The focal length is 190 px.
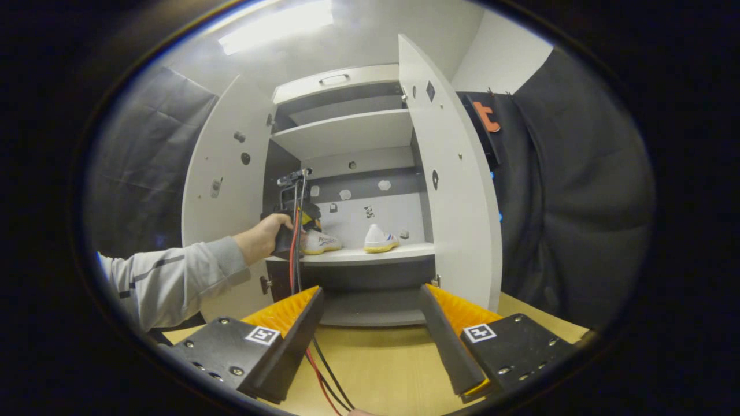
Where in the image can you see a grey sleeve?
(167, 277)

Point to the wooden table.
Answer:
(376, 370)

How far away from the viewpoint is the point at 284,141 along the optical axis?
23.04 inches

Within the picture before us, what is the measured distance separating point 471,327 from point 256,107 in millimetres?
709

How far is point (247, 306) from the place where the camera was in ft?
1.067

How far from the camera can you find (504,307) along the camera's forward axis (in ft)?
1.651

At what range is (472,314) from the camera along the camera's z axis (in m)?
0.087

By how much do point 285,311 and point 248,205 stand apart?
0.428m

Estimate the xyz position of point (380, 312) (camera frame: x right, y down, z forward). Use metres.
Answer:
(0.024, 0.303, 0.425)

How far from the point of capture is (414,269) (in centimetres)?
62.3

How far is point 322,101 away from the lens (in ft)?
1.908

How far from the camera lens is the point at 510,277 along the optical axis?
0.755 meters

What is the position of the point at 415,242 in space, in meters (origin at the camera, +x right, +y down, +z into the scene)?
(0.165, 0.132, 0.675)

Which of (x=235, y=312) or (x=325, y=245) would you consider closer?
(x=235, y=312)

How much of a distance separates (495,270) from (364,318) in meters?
0.370

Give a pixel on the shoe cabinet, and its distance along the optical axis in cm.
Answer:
[347,133], 59.9 cm

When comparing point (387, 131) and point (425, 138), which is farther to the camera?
point (387, 131)

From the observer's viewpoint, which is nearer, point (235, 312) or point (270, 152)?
point (235, 312)

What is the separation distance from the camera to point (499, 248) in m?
0.151

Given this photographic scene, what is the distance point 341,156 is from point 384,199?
0.285 meters
